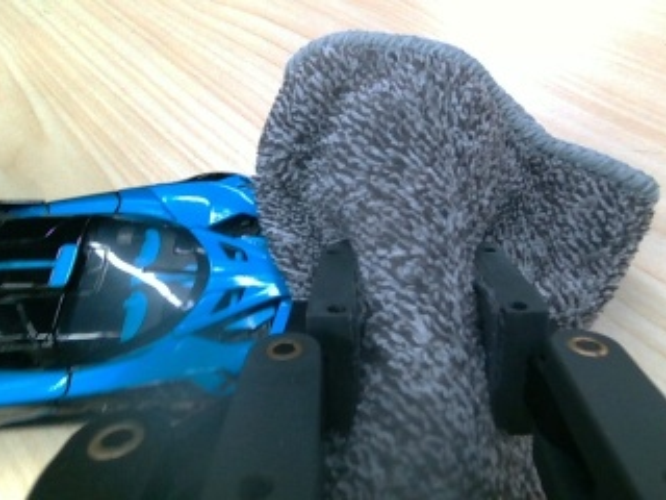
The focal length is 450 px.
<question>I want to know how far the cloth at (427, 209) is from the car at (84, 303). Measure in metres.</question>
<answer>~0.086 m.</answer>
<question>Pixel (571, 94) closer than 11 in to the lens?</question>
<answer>Yep.</answer>
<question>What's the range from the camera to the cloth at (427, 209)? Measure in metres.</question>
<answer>~0.087 m.</answer>
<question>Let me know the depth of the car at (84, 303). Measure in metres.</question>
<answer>~0.115 m.</answer>
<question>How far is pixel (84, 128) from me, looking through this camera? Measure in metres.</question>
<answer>~0.199 m.</answer>
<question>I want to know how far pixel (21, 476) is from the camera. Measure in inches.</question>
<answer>~5.0 in.</answer>
